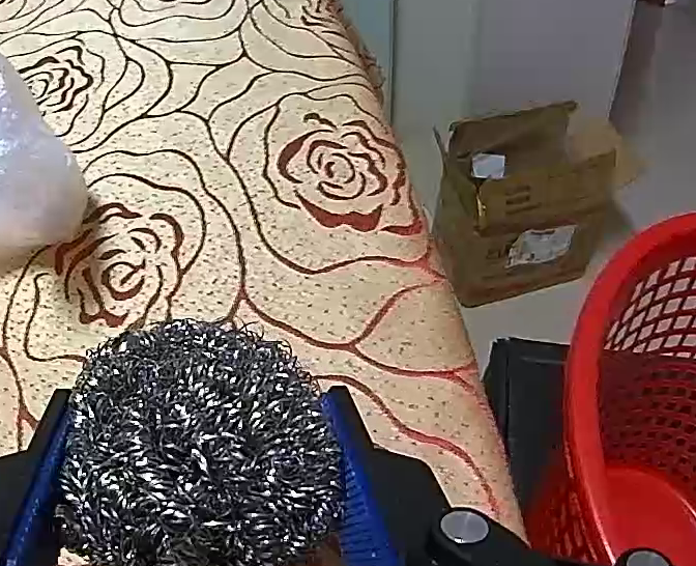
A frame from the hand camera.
Could you estimate how far point (x=567, y=519) is from the camera, in cm? Answer: 19.2
Would you say point (x=560, y=101) lies more than 200 cm from where the camera is? (yes/no) Answer: no
Which one is less deep in the scene, point (x=301, y=242) or point (x=232, y=455)? Answer: point (x=232, y=455)
the depth at point (x=419, y=40), in cm? Answer: 106.4
Tell me the distance from the camera to point (x=382, y=544). Report lengths in cm. Answer: 8.2
Point (x=175, y=189) is how far from the camera, in cm? Answer: 24.5
how far away is point (x=419, y=40) from point (x=567, y=519)
Report lengths in cm. Answer: 100.5
